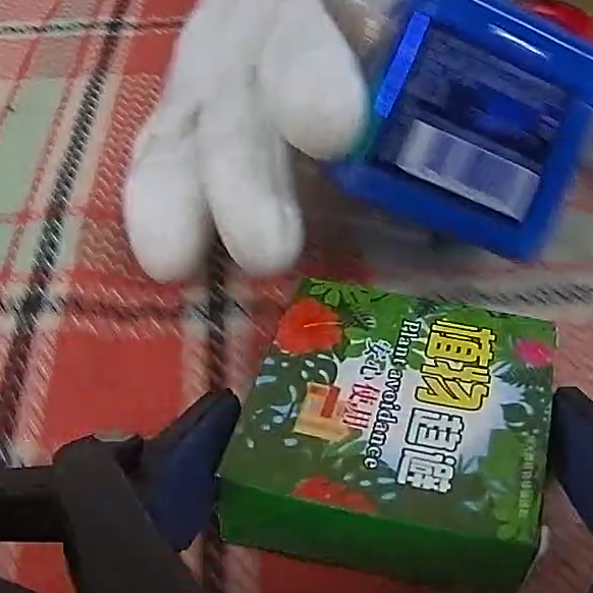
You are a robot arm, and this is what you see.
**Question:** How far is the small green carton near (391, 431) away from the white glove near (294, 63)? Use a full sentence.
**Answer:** A string stretched from the small green carton near (391, 431) to the white glove near (294, 63) would measure 9.0cm.

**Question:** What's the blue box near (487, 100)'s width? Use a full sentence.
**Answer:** Edge to edge, the blue box near (487, 100) spans 5.4cm.

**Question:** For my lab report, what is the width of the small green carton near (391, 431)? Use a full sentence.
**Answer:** For the small green carton near (391, 431), the width is 5.6cm.

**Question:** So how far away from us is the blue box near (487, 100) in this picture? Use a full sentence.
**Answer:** In this image, the depth of the blue box near (487, 100) is roughly 17.3cm.

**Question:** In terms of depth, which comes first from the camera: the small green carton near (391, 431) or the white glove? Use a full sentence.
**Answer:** Of the small green carton near (391, 431) and the white glove, the camera is closer to the small green carton.

